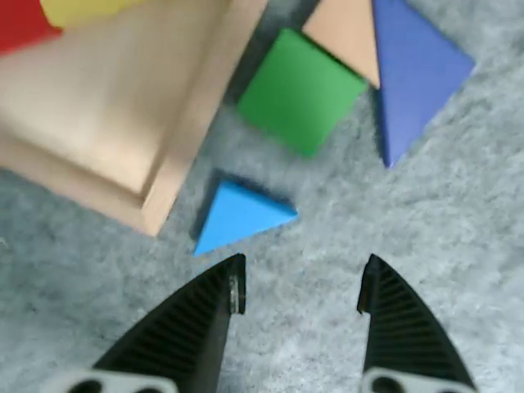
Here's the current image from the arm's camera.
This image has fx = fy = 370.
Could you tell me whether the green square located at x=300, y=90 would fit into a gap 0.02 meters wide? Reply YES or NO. NO
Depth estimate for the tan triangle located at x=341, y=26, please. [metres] approx. 0.129 meters
